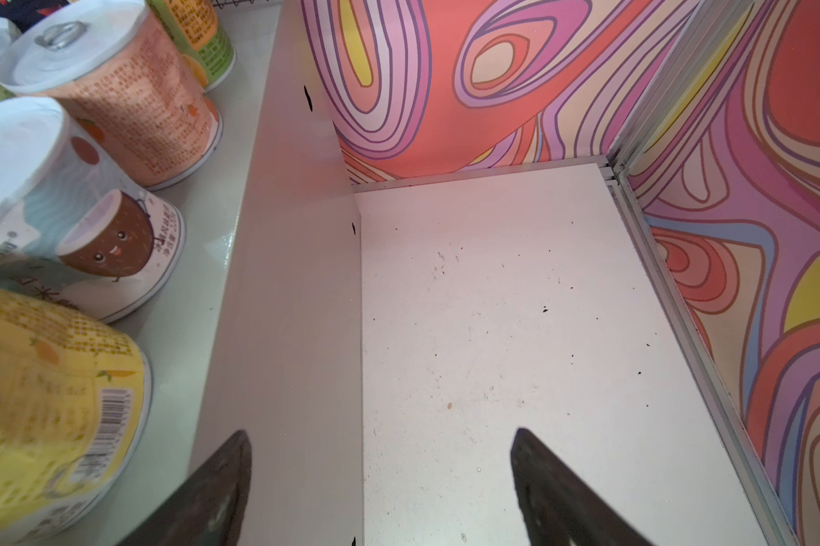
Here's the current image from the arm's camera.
- How would you describe where the yellow can is, relative to the fingers, on all three gripper axes? Roughly is fine. Write numbers in words.
- left four inches / up one inch / forward one inch
